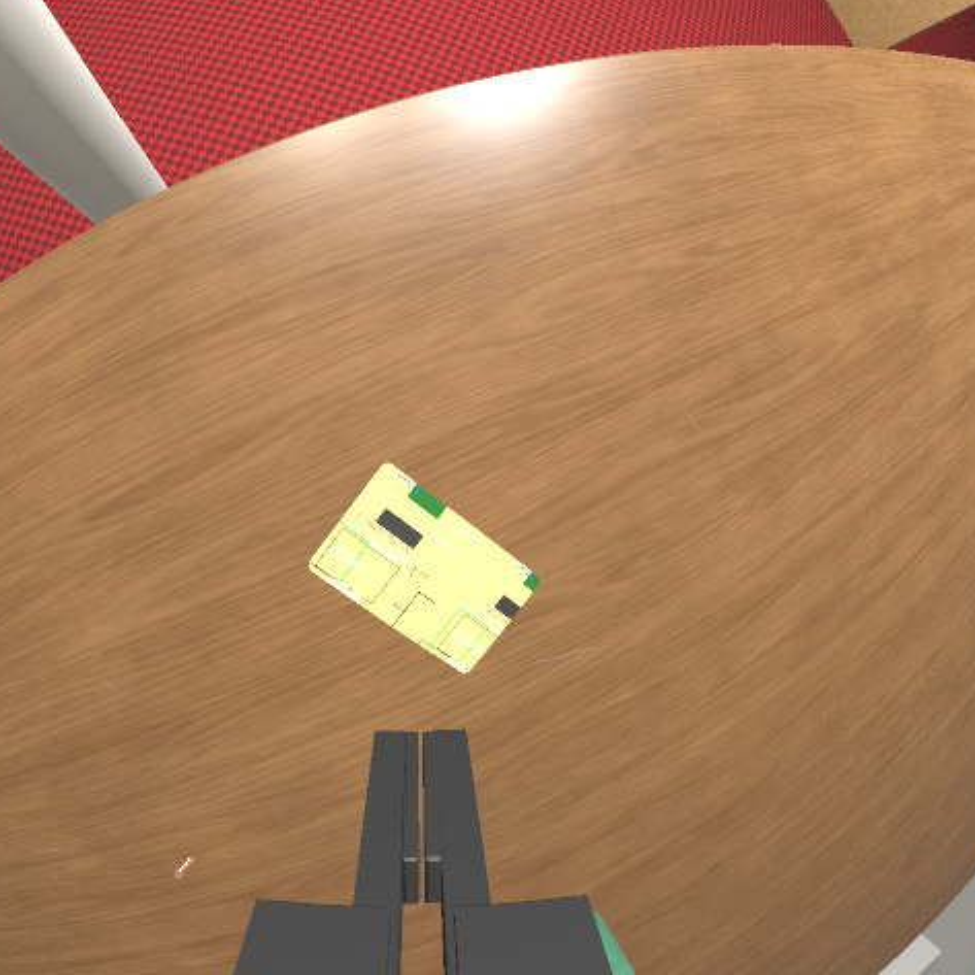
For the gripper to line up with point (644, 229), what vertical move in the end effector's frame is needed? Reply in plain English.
Seen from the wrist camera, point (644, 229) sits off the gripper axis vertically, at 0.148 meters up.

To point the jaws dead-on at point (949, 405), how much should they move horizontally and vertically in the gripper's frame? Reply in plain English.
The alignment correction needed for point (949, 405) in the tool frame is 0.387 meters right and 0.081 meters up.

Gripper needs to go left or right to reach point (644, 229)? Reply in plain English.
Relative to the end effector, point (644, 229) falls on the right.

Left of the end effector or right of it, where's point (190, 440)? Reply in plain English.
With respect to the fingers, point (190, 440) is located on the left.

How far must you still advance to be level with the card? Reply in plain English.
Only counting the approach direction, the card is forward of the fingertip plane by 0.136 meters.

